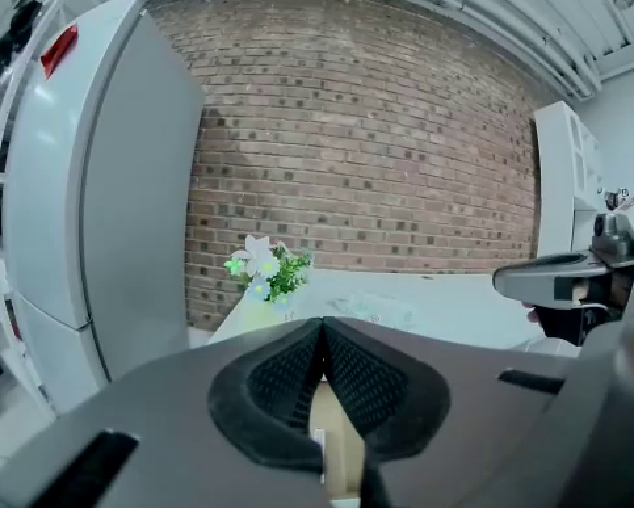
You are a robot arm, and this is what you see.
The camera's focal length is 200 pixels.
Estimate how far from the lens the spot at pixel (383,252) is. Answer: Around 90.3 cm.
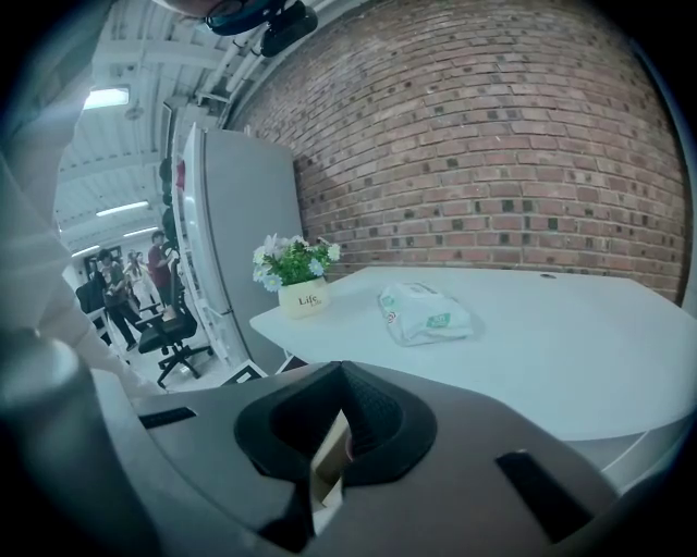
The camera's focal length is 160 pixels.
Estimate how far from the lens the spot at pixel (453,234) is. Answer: Around 54.7 cm.
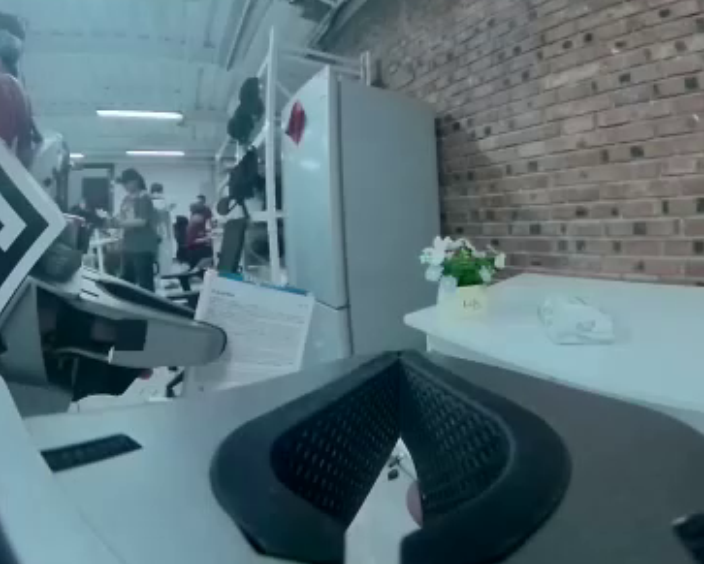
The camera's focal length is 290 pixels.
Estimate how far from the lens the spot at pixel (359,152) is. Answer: Around 94.2 cm.
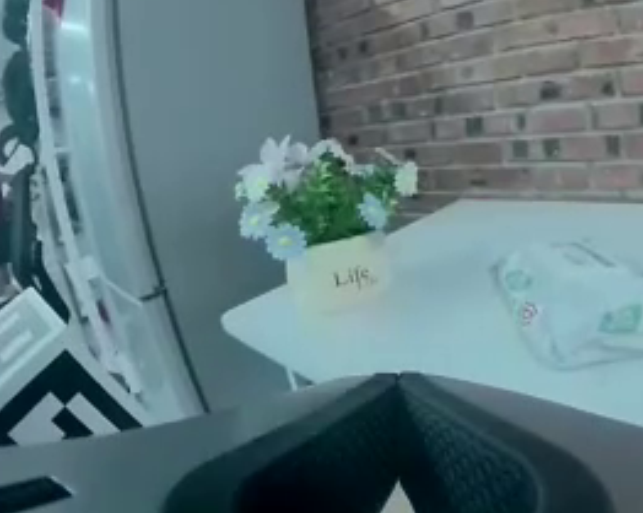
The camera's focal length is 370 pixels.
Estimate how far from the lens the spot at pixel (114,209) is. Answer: Around 68.4 cm.
